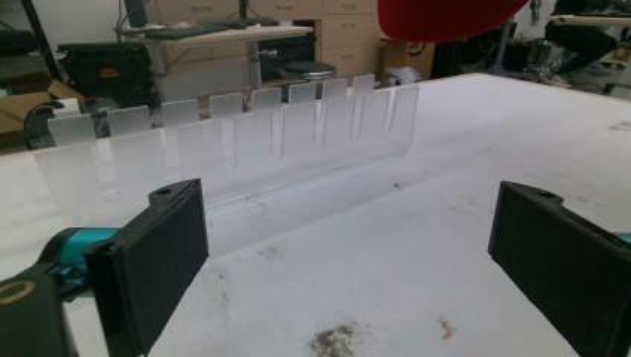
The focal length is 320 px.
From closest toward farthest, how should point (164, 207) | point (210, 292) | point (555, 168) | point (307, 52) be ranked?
point (164, 207) < point (210, 292) < point (555, 168) < point (307, 52)

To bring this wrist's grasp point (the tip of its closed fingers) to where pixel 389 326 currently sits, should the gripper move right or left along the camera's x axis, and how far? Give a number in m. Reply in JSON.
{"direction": "right", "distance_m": 0.027}

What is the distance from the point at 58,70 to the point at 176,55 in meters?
1.06

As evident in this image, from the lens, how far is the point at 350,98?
27.2 cm

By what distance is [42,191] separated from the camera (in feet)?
0.88

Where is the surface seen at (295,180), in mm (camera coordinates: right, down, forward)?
(-17, 2, 279)

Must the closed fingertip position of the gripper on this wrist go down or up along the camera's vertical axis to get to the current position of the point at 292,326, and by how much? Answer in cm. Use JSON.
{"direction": "down", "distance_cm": 6.6}

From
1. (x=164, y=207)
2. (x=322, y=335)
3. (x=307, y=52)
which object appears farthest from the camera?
(x=307, y=52)

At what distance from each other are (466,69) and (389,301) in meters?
3.74

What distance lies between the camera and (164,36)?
126.0 centimetres

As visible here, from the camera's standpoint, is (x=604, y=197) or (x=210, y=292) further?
(x=604, y=197)

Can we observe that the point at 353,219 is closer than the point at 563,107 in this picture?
Yes

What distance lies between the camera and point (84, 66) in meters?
2.25

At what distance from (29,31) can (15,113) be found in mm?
837

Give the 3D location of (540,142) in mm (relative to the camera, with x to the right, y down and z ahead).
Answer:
(252, -41, 358)

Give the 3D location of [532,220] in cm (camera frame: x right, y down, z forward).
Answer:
(5.5, 1.1, 8.1)

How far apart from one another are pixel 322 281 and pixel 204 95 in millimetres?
1955

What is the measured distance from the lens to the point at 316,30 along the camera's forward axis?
2.75 meters

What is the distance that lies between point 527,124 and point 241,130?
370 millimetres

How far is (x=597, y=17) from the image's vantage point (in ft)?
5.29

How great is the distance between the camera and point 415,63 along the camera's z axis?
2935 millimetres

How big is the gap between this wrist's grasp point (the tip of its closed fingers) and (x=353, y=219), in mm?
124

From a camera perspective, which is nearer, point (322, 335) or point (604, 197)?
point (322, 335)

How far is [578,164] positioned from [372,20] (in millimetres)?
3072

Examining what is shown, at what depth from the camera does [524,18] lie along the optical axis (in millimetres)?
3362

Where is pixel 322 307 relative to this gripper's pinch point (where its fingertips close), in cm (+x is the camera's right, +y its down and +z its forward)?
(-0.6, 6.0, 5.6)

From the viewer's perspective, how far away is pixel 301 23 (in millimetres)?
2679
